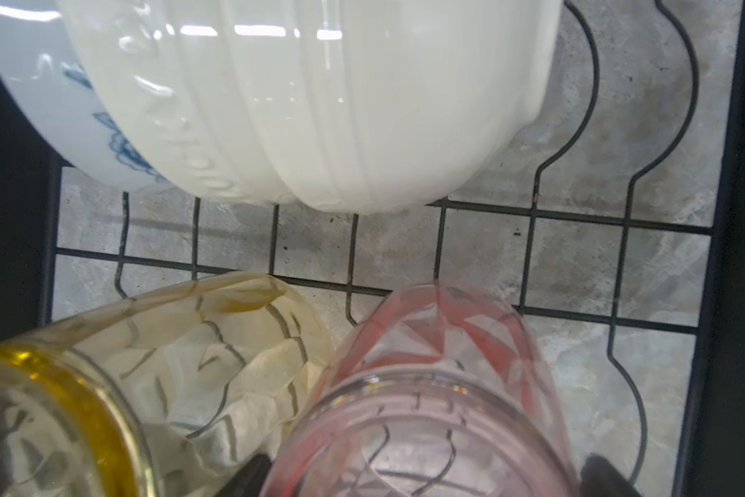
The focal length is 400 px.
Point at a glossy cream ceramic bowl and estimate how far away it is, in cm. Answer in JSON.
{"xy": [314, 46], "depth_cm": 7.5}
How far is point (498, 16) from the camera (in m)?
0.08
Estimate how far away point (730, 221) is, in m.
0.14
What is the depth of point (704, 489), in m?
0.14
